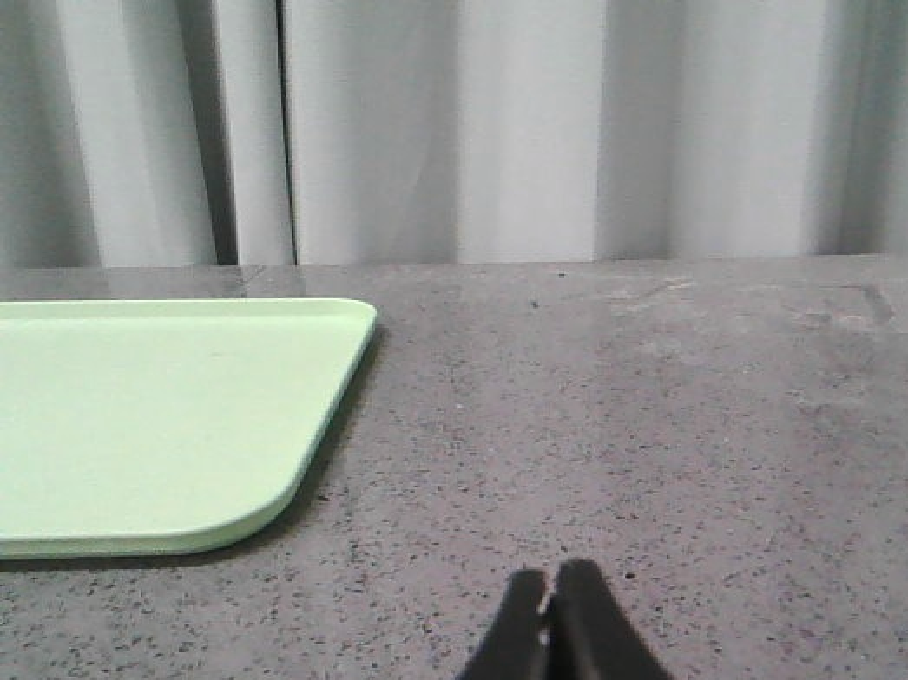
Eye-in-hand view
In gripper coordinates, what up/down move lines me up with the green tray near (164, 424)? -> down 0.077 metres
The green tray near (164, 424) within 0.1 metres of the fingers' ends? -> no
